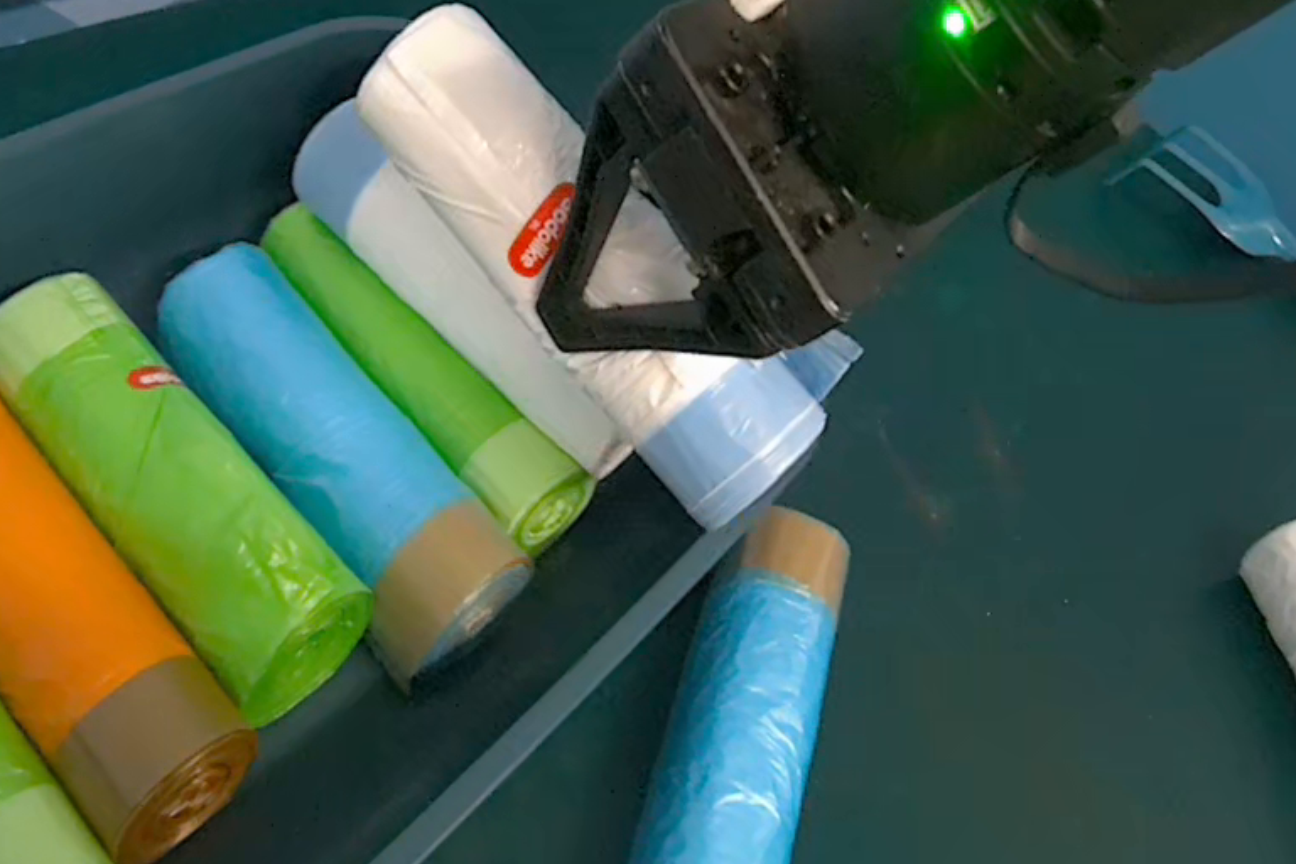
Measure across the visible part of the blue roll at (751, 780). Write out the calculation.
Physical size ≈ 4.2 cm
Opposite edges: (661, 754), (802, 795)
Apparent size = √((802 - 661)² + (795 - 754)²) = 147 px
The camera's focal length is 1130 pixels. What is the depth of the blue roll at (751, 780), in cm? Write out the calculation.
Depth = focal length · physical size / apparent size = 1130 · 4.2 / 147 = 32.3 cm
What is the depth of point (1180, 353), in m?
0.546
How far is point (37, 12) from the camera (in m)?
0.489
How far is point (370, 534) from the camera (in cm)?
33.5
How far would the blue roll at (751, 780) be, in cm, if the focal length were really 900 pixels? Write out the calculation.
Depth = focal length · physical size / apparent size = 900 · 4.2 / 147 = 25.7 cm
